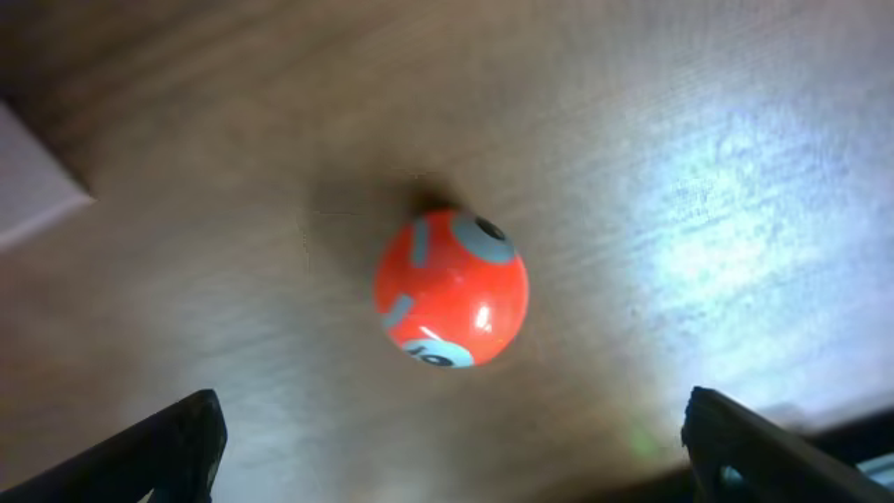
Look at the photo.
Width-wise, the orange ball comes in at 54 mm.
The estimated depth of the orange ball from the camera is 148 mm.
